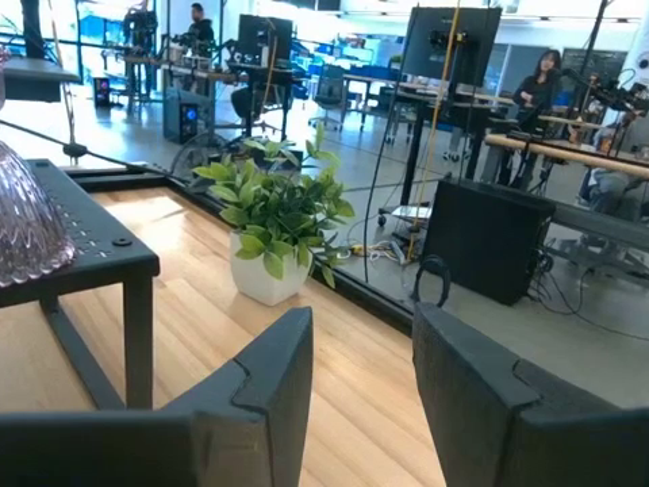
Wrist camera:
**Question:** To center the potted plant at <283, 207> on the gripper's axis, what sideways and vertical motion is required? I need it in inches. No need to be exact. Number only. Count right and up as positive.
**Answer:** (-2, -2)

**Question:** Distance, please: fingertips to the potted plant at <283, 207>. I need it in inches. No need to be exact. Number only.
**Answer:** 12

